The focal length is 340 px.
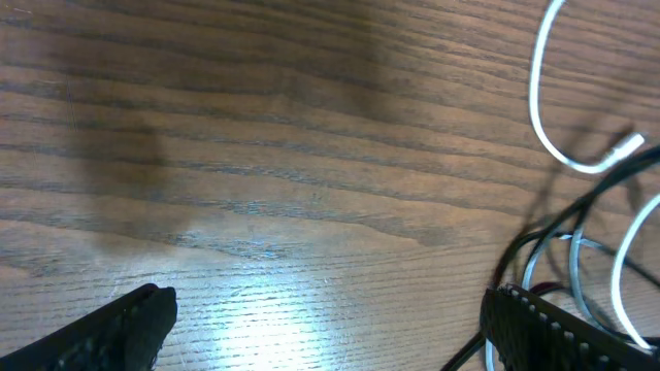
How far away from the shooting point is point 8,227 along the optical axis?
0.115m

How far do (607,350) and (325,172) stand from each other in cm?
10.7

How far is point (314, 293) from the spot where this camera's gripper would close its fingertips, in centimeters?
6.3

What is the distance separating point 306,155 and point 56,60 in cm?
9.2

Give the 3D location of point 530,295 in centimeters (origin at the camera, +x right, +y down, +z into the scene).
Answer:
(5.2, 2.9, 8.7)

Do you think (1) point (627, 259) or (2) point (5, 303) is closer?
(2) point (5, 303)

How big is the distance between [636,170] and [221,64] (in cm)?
25.3

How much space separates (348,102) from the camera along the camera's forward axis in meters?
0.144

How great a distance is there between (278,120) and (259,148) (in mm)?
14

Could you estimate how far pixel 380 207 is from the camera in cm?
15.8

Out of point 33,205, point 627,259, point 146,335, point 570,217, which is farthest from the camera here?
point 627,259

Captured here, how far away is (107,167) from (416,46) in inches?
5.28

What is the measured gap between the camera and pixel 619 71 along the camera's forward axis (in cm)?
19.0

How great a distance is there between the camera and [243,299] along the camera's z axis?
146 millimetres

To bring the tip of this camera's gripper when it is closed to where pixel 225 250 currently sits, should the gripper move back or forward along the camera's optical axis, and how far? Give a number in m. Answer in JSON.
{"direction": "forward", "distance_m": 0.044}

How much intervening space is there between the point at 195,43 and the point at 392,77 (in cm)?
8.1

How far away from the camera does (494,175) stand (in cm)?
17.6

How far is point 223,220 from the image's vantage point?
137mm

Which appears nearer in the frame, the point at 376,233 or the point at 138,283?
the point at 138,283

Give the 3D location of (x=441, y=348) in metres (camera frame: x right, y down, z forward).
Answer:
(0.062, 0.092, 0.188)

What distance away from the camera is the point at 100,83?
0.115 meters

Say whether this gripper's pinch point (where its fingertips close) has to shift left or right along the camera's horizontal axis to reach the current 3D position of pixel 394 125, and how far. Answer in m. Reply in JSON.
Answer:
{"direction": "right", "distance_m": 0.029}

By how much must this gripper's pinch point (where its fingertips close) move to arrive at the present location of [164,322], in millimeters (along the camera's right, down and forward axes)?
(-47, 5, 0)

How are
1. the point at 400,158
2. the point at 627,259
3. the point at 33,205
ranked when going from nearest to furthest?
the point at 33,205, the point at 400,158, the point at 627,259

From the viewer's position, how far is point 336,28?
13.6 centimetres

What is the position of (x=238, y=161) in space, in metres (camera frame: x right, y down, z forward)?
(-0.038, -0.010, 0.134)

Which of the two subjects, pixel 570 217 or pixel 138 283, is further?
pixel 570 217
